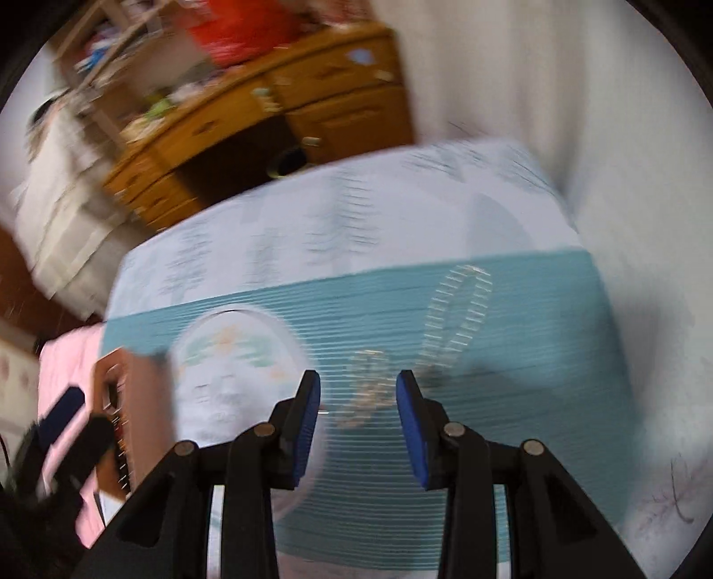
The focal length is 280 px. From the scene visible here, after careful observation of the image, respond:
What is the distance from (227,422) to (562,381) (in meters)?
0.255

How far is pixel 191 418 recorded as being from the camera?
0.205 metres

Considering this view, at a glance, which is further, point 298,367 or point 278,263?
point 278,263

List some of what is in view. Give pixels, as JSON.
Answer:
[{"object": "silvery beaded bracelet", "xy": [458, 312]}, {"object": "gold chain", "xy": [369, 388]}]

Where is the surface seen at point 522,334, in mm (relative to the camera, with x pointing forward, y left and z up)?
(161, -111, -19)

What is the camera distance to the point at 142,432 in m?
0.183

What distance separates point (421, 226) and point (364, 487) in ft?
0.664

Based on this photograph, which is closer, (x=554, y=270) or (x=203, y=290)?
(x=554, y=270)

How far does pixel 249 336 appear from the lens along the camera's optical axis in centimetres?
21.9

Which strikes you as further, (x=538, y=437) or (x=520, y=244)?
(x=520, y=244)

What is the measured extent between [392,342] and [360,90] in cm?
73.3

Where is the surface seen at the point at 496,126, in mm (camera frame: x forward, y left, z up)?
(313, -212, 278)

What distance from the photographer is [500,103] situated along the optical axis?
0.881ft

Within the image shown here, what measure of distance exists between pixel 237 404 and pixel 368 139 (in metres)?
0.820

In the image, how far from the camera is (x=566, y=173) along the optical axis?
0.668 ft

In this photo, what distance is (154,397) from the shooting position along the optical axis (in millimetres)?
219

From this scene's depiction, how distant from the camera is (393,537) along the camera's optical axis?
0.131 meters

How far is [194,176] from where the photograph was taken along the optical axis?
0.850 m
